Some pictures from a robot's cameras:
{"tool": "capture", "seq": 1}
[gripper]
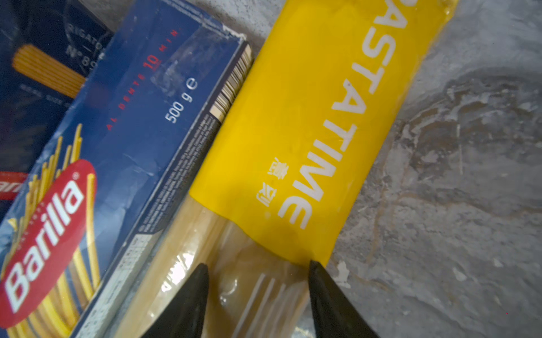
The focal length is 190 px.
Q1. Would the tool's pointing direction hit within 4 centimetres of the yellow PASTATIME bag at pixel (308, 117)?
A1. Nope

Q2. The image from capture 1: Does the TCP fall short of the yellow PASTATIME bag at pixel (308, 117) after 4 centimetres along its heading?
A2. Nope

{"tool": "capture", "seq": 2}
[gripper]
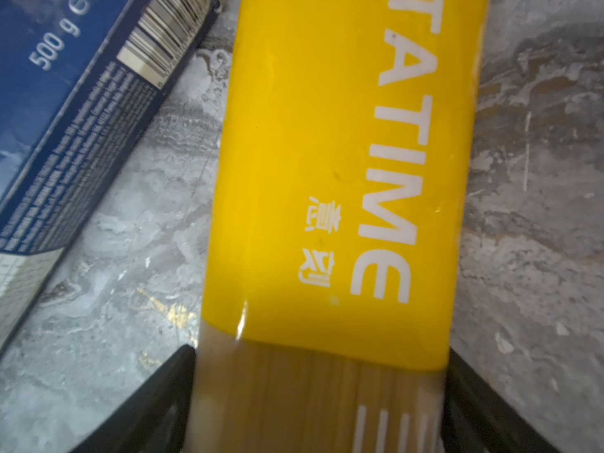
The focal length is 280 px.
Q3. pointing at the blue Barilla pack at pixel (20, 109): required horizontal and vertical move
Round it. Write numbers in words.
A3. Left by nine centimetres / up by seven centimetres

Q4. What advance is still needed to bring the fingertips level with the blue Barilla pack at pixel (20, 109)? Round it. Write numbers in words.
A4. Two centimetres

